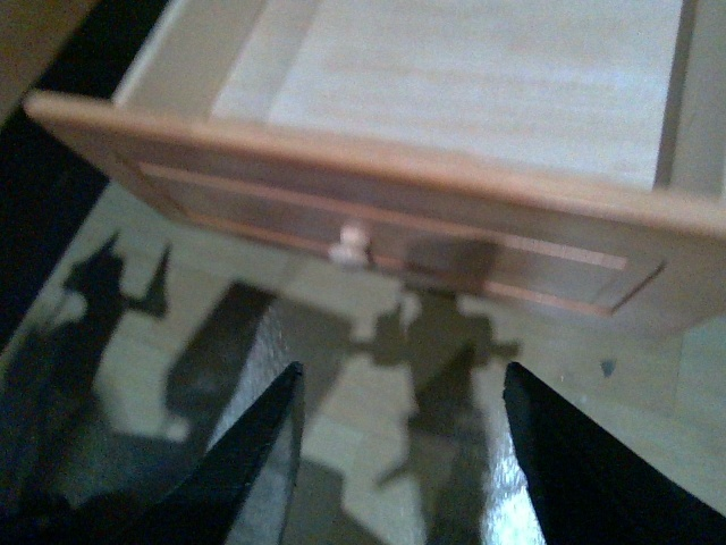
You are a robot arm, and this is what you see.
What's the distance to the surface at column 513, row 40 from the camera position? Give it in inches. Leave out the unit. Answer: 12.7
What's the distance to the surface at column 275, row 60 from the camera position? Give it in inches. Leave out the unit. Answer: 14.3
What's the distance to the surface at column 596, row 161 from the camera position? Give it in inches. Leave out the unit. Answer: 10.9
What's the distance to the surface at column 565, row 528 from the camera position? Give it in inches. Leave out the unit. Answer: 3.0
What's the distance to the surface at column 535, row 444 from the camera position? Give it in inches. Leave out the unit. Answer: 3.4
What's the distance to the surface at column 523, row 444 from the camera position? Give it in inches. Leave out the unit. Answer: 3.6
